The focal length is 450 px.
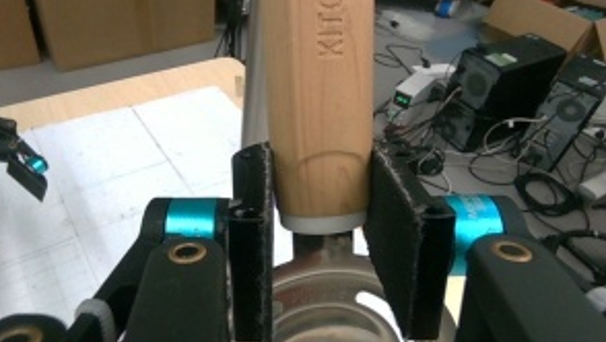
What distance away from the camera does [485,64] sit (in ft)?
5.203

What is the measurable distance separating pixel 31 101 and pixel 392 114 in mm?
1437

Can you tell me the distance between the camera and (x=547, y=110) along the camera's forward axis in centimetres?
162.2

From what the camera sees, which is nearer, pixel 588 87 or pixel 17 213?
pixel 17 213

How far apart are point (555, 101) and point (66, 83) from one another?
6.052 feet

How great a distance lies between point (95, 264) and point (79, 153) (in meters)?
0.173

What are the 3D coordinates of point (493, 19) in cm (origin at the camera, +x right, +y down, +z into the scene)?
(112.1, -89.7, 270.2)

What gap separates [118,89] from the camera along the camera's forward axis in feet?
2.190

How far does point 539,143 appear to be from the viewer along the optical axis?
5.555 ft

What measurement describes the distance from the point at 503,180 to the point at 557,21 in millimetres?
1194

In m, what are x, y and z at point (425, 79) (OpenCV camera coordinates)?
(0.511, -0.386, 1.911)

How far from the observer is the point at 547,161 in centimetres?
170.9

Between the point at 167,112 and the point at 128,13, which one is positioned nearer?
the point at 167,112

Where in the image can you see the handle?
(316, 62)

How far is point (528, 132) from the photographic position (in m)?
1.676

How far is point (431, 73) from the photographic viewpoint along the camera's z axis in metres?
2.228

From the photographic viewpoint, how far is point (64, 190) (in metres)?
0.480

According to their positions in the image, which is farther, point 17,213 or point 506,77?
point 506,77
